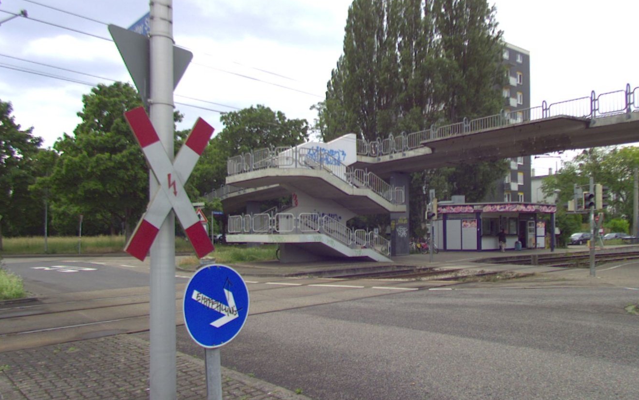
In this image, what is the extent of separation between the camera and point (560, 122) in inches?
783

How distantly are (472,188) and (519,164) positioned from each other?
57.7 ft

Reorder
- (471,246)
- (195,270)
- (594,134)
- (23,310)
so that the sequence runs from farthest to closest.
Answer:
(471,246)
(594,134)
(195,270)
(23,310)

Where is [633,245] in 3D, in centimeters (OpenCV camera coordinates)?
(2613, 363, 3843)

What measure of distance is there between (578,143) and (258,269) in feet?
50.9

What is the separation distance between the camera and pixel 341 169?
26.3 m

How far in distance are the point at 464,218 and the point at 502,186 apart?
38.7 m

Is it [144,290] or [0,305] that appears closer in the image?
[0,305]

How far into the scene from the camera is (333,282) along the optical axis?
538 inches

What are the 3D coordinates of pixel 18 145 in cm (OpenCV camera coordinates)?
(-2579, -445, 4312)

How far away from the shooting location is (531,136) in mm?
21900

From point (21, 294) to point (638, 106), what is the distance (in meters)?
20.6

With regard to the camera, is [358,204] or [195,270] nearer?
[195,270]

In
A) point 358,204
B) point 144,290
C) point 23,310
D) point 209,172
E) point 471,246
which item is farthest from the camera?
point 209,172

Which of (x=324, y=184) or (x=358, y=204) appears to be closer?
(x=324, y=184)

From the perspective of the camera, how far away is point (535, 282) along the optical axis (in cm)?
1282

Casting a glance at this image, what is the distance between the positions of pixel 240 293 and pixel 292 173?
1234 cm

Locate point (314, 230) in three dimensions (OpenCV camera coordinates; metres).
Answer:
(-0.19, 1.35, 21.53)

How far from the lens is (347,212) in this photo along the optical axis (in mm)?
26423

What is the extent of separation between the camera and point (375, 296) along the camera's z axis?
1005 centimetres

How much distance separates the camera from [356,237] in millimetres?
23130

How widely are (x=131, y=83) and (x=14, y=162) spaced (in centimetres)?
4208

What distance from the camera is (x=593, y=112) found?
73.9ft
